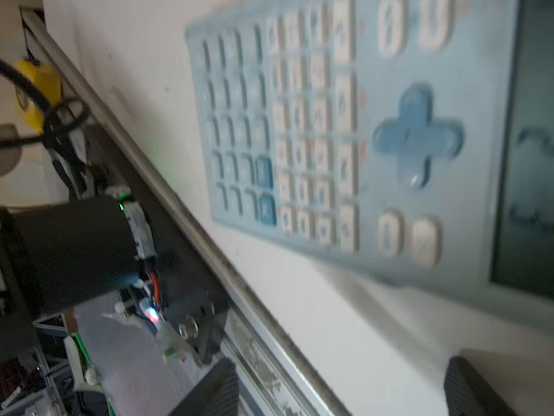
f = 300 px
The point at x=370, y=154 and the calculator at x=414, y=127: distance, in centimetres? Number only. 1.4
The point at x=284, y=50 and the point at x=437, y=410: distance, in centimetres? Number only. 11.8
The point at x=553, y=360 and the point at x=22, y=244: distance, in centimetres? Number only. 25.7
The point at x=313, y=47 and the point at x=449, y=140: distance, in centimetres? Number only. 4.5
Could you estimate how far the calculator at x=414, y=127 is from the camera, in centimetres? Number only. 6.9
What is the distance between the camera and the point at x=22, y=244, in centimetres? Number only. 20.8
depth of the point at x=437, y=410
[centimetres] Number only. 9.1
